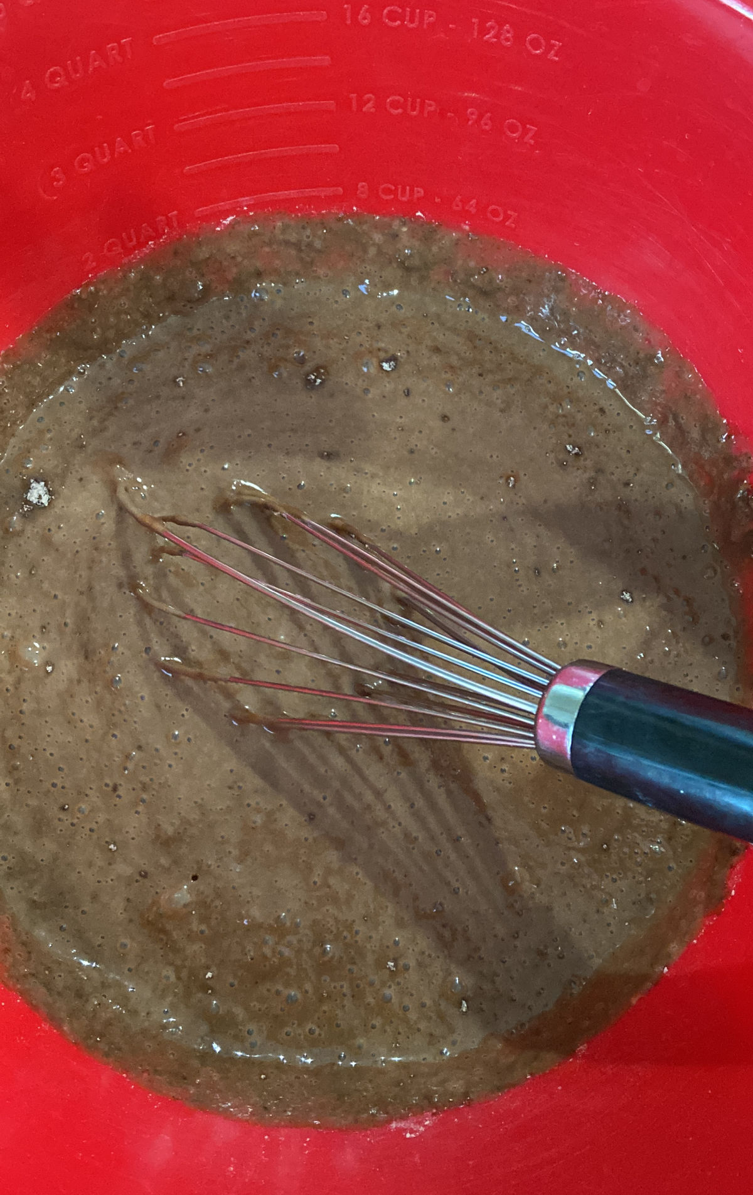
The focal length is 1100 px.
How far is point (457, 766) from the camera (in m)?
0.340
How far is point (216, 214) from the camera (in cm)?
35.7
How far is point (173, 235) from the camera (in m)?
0.357
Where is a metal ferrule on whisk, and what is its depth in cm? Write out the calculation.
Pixel: (565, 710)
Endpoints: (545, 761), (582, 660)
Size in pixels = √((582 − 545)² + (761 − 660)²) = 108 px
True size ≈ 2.4 cm
Distance = focal length × true size ÷ size in pixels = 1100 × 2.4 ÷ 108 = 24.4 cm
